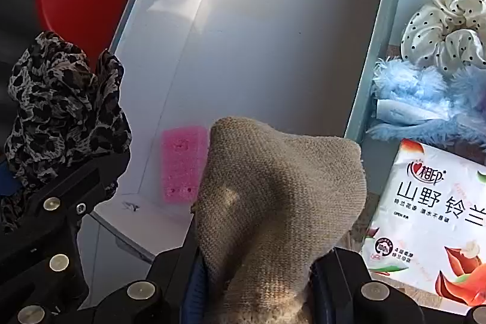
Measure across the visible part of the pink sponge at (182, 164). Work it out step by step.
True size ≈ 7.2 cm
Endpoints: (180, 204), (185, 127)
Apparent size = √((185 − 180)² + (204 − 127)²) = 77 px
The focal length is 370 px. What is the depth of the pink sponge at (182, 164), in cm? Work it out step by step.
Distance from the camera = focal length × true size ÷ apparent size = 370 × 7.2 ÷ 77 = 34.6 cm
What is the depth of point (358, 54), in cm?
30.9
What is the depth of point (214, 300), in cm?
9.1
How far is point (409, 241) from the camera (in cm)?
21.6
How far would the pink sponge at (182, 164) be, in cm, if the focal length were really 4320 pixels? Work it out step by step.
Distance from the camera = focal length × true size ÷ apparent size = 4320 × 7.2 ÷ 77 = 403.9 cm
